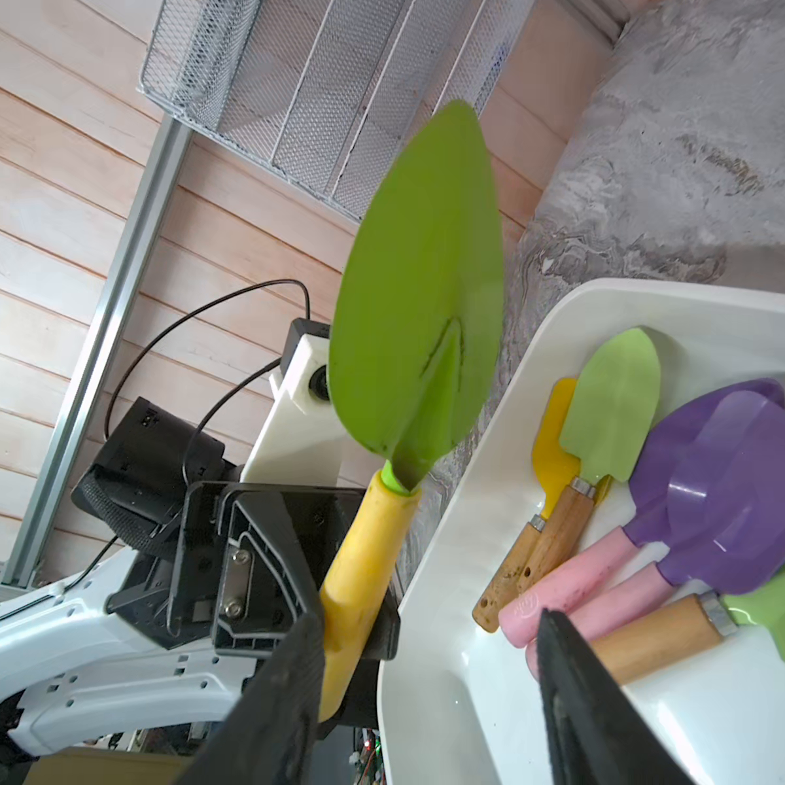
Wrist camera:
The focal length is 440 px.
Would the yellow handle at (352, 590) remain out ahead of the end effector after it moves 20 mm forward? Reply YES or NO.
YES
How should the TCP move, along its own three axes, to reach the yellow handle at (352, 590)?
left 1.1 in, down 1.4 in and forward 1.6 in
